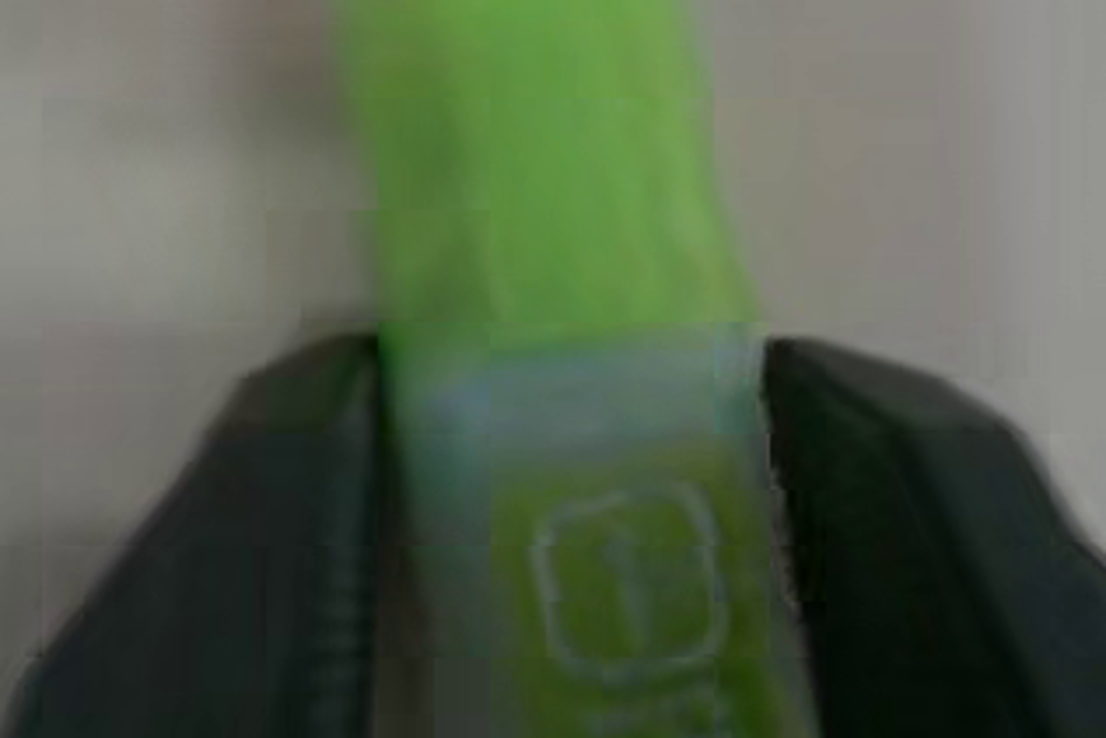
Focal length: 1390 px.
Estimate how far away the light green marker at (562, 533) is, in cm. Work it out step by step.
Real size ≈ 2.4 cm
Opposite edges: (418, 562), (772, 491)
Size in pixels = √((772 − 418)² + (562 − 491)²) = 361 px
Distance from the camera = focal length × real size / size in pixels = 1390 × 2.4 / 361 = 9.2 cm
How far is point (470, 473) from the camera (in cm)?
9.0
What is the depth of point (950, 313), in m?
0.105
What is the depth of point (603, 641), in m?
0.086
